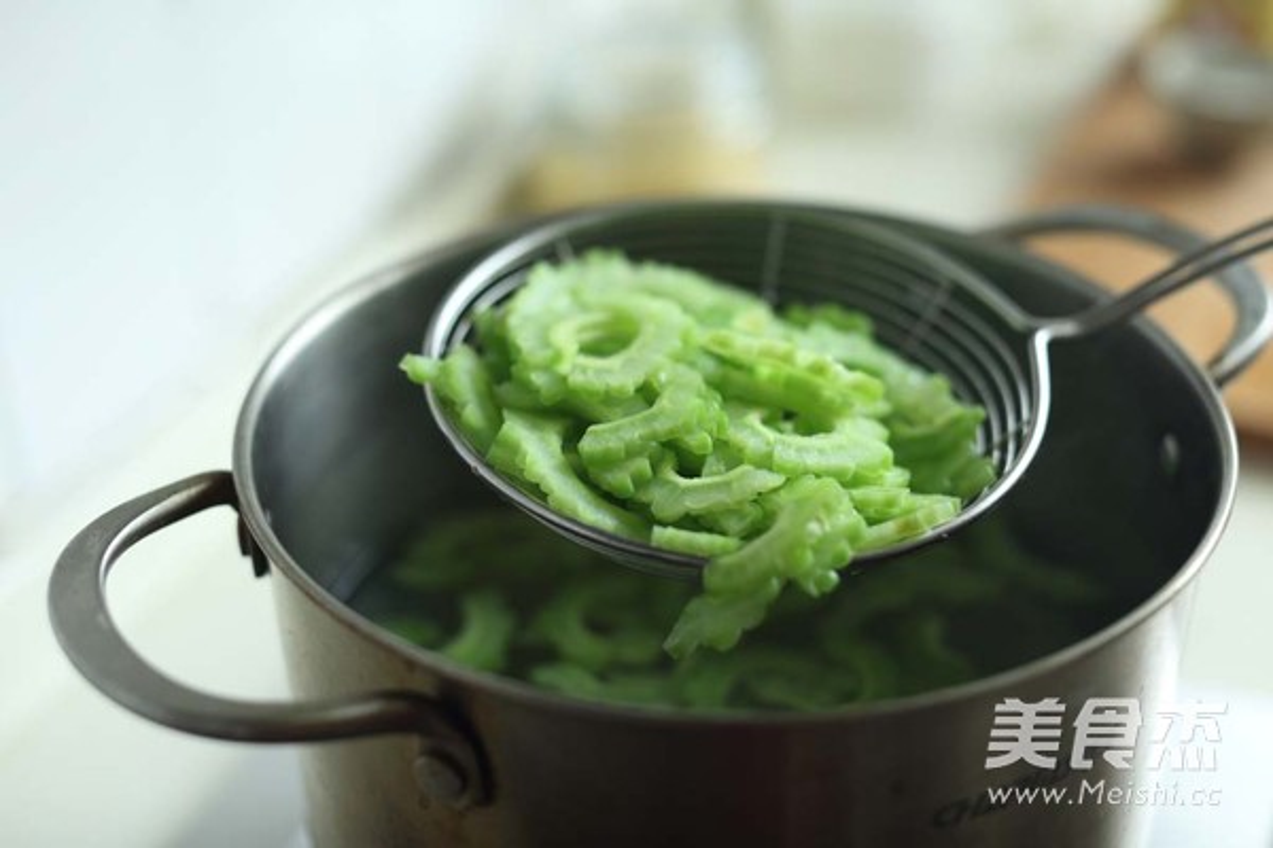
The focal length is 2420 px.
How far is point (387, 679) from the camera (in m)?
0.45
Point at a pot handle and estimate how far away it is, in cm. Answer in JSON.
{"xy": [223, 713], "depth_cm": 43.4}
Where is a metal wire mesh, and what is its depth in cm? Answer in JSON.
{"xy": [805, 272], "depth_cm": 62.6}
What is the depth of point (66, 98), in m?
0.58
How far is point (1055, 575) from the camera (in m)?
0.60
